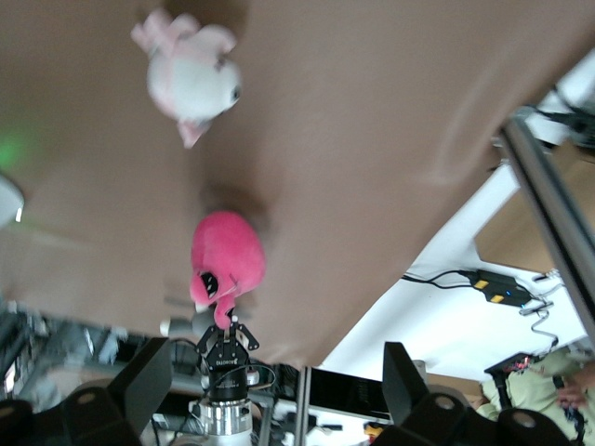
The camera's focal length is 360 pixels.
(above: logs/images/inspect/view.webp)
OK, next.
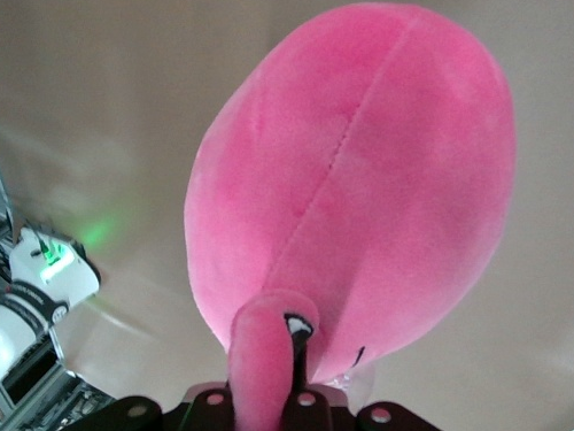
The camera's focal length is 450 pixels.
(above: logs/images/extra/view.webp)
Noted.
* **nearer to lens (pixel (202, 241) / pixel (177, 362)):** pixel (202, 241)
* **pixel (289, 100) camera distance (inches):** 7
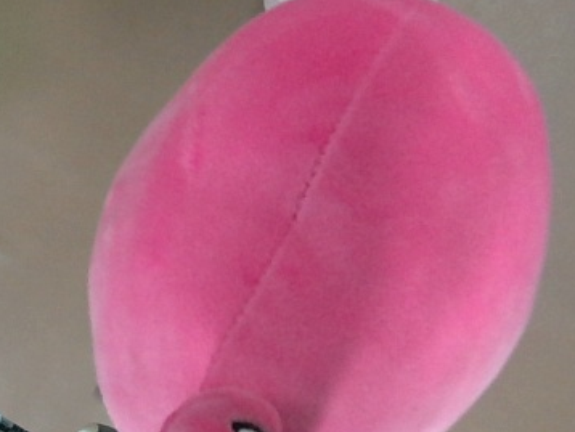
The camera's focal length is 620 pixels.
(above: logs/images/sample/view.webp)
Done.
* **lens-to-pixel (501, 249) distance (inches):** 7
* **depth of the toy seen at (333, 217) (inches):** 6
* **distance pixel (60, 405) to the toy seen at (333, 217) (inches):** 46
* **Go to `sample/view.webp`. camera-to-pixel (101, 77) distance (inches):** 26
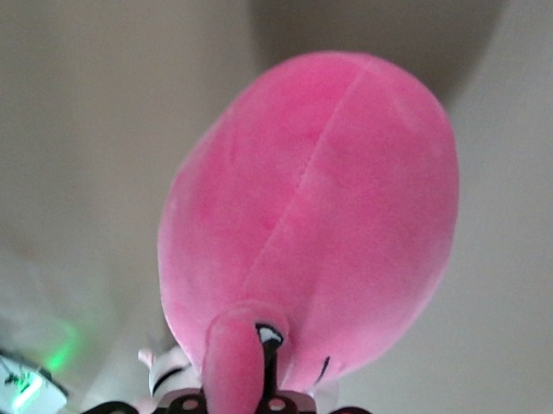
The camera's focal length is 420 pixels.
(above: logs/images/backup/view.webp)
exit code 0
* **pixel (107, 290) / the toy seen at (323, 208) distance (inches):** 21
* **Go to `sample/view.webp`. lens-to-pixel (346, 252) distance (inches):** 6
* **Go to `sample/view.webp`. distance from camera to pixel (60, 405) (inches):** 46
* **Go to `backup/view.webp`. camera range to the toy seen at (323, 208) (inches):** 6
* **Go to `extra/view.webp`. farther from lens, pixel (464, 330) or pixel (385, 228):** pixel (464, 330)
